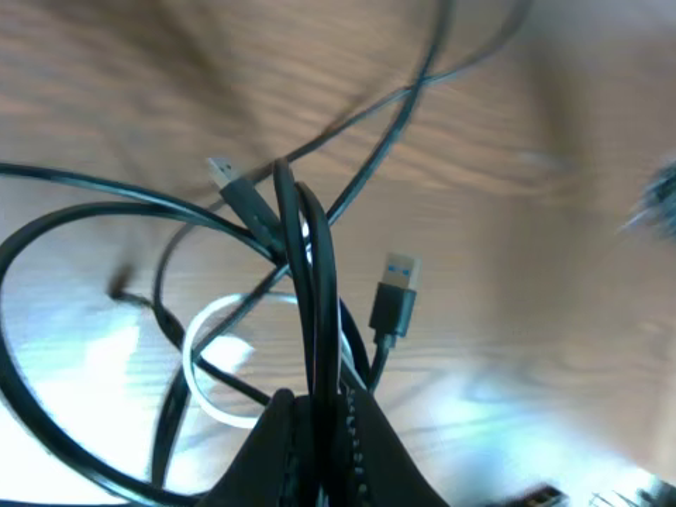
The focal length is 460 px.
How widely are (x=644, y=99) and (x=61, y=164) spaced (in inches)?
27.35

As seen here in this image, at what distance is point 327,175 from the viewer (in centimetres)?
35.1

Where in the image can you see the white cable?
(189, 366)

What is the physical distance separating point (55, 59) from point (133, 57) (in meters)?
0.04

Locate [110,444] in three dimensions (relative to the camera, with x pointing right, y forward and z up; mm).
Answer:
(-147, 289, -124)

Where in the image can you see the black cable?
[358, 347]

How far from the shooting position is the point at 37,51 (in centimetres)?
23.5

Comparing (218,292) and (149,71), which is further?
(218,292)

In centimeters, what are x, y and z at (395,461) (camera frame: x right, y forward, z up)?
(0.8, 6.5, -3.0)

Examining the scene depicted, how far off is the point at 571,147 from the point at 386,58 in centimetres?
29.1

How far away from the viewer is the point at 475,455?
0.53m

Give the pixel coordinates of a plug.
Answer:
(392, 304)

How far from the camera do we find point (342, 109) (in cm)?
35.0

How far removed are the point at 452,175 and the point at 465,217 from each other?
0.05 metres

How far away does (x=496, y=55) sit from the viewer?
1.443 feet

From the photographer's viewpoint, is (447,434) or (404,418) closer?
(404,418)

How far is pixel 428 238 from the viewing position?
42.5 centimetres

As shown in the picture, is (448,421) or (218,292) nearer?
(218,292)

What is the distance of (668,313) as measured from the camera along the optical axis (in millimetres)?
785

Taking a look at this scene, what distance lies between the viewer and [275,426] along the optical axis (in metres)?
0.07
